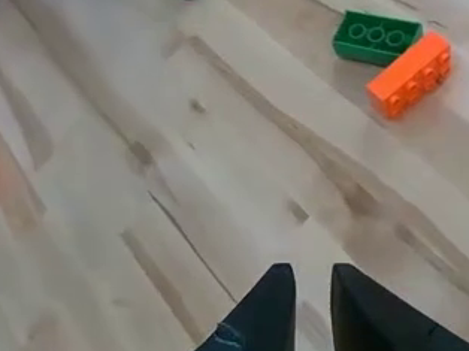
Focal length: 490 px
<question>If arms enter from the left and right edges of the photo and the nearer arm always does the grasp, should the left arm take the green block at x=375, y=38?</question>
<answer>no</answer>
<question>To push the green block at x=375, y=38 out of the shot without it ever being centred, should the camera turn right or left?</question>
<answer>left</answer>
